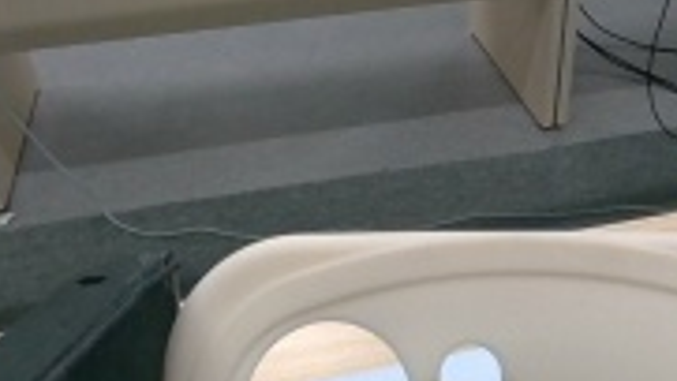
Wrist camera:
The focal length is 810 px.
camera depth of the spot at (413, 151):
6 feet
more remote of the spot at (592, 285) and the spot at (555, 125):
the spot at (555, 125)
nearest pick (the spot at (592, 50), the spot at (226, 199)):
the spot at (226, 199)
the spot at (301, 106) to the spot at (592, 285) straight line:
6 feet
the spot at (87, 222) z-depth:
6 feet
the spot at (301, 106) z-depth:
7 feet
